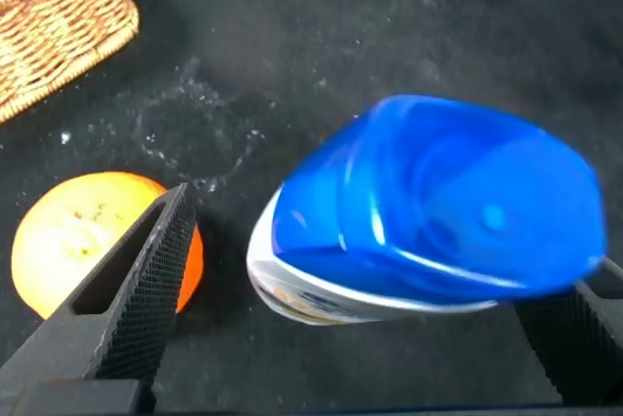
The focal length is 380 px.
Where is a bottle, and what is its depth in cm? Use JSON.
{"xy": [433, 217], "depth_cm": 5.6}
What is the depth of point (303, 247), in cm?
7.2
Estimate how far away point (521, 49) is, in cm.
29.0
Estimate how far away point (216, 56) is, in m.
0.254
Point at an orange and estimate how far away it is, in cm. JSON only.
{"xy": [84, 212], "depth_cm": 14.1}
